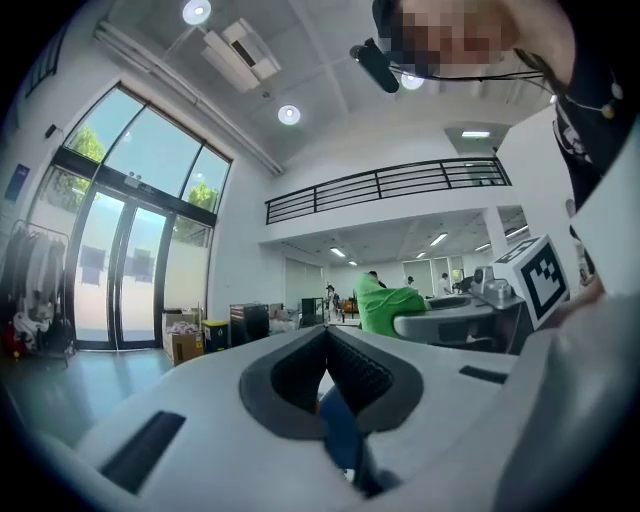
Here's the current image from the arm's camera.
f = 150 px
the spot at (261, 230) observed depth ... 3.8m.
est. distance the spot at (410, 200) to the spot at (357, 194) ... 1.1m.
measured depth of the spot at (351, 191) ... 3.1m.
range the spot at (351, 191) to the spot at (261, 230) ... 2.4m.
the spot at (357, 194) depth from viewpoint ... 3.1m.
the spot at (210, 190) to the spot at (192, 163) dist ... 0.7m.
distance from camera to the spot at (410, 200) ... 2.5m.
